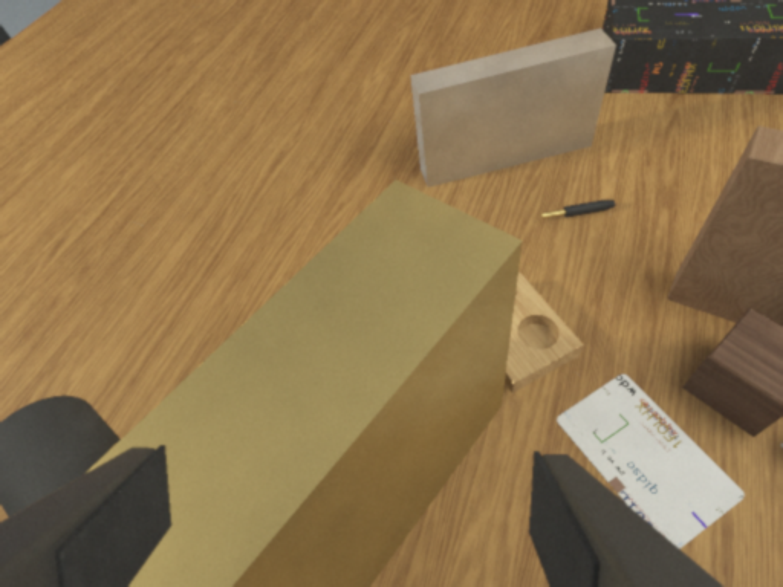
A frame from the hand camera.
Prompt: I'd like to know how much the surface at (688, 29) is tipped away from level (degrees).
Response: About 1 degree.

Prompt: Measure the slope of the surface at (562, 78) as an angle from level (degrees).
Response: About 90 degrees.

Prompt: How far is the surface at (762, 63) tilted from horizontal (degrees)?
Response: About 90 degrees.

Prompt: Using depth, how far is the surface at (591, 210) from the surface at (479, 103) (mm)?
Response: About 116 millimeters.

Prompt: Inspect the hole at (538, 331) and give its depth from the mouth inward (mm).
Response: About 12 millimeters.

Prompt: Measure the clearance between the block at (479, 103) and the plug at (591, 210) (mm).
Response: About 62 millimeters.

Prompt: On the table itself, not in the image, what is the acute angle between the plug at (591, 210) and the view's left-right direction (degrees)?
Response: About 6 degrees.

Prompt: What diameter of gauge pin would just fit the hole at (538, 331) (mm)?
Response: About 26 millimeters.

